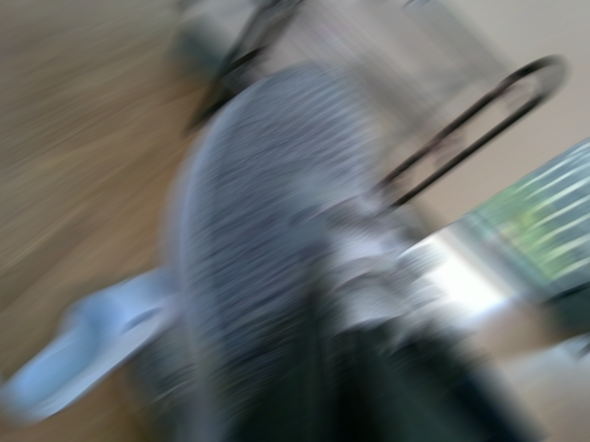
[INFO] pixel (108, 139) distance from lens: 29.1 inches
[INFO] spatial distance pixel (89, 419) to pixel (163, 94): 28.9 inches
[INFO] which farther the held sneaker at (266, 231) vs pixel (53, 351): pixel (53, 351)
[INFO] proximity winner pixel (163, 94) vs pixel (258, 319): pixel (258, 319)
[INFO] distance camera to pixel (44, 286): 20.8 inches
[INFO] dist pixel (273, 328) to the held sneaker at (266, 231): 1.3 inches
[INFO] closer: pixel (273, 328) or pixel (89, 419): pixel (273, 328)
